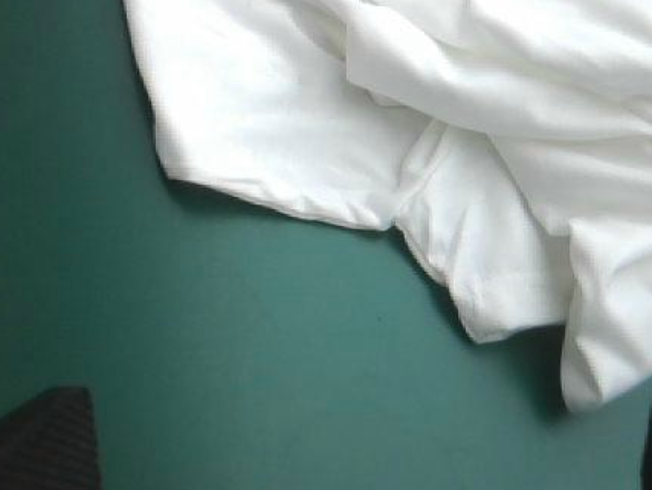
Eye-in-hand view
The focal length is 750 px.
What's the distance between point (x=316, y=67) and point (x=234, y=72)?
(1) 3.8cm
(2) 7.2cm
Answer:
(1)
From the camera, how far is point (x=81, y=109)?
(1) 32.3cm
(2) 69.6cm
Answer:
(1)
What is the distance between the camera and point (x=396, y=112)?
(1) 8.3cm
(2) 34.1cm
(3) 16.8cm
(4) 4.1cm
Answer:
(2)
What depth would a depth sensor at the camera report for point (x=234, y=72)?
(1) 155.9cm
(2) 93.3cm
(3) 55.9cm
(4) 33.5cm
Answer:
(4)
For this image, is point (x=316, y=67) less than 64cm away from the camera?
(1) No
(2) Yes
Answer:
(2)
